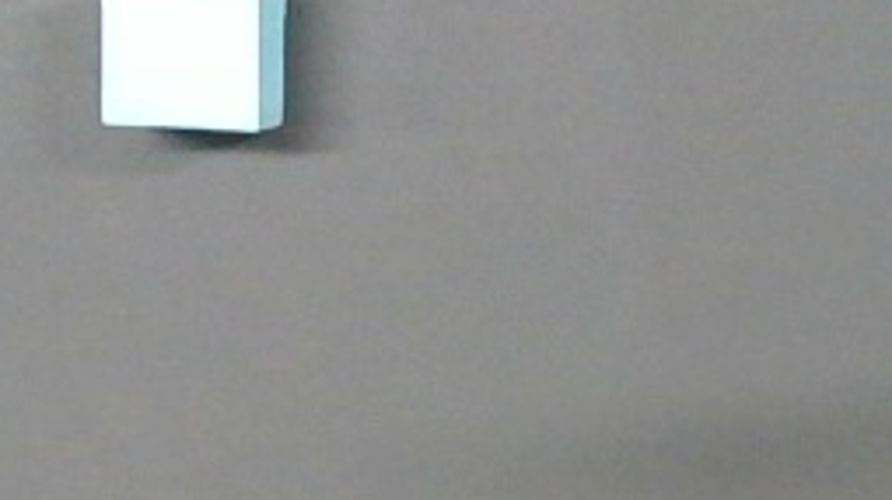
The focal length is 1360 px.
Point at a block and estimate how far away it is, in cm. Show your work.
Pixel: (190, 29)
Endpoints: (103, 45), (281, 45)
Span in the image = 281 - 103 = 178 px
True span ≈ 6.4 cm
Depth = focal length × true span / span in the image = 1360 × 6.4 / 178 = 48.9 cm
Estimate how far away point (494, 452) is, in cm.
58.1
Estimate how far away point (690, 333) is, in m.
0.569
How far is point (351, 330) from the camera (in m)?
0.570
